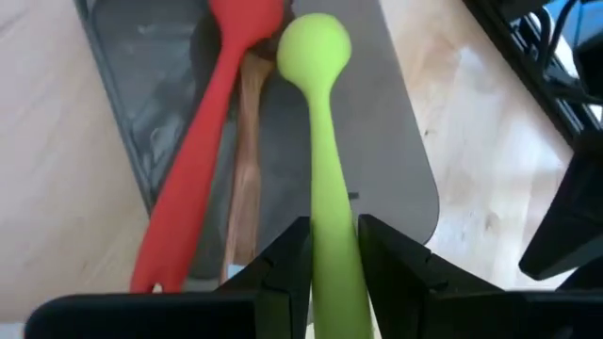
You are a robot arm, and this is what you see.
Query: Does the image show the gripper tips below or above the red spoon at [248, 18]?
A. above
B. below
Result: B. below
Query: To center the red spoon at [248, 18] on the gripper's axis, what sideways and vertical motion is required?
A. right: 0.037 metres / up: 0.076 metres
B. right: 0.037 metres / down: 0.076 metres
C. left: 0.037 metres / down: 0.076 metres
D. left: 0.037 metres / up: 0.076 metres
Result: D. left: 0.037 metres / up: 0.076 metres
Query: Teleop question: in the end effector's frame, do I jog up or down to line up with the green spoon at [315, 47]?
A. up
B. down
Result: A. up
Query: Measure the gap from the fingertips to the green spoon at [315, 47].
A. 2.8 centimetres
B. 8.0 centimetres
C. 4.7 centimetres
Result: B. 8.0 centimetres
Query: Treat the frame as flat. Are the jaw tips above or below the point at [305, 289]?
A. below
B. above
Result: B. above
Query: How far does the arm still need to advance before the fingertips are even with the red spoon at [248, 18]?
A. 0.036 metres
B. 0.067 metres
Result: B. 0.067 metres
